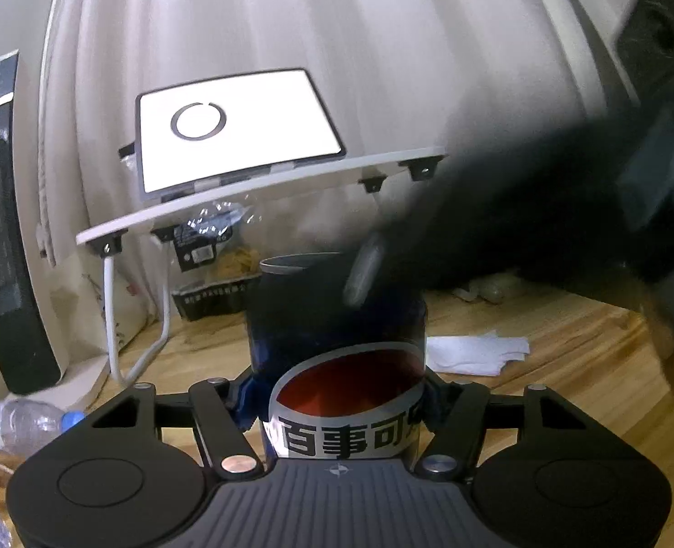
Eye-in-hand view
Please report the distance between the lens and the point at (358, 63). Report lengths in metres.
about 0.666 m
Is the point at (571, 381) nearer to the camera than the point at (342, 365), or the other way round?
the point at (342, 365)
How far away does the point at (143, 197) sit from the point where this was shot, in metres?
about 0.311 m
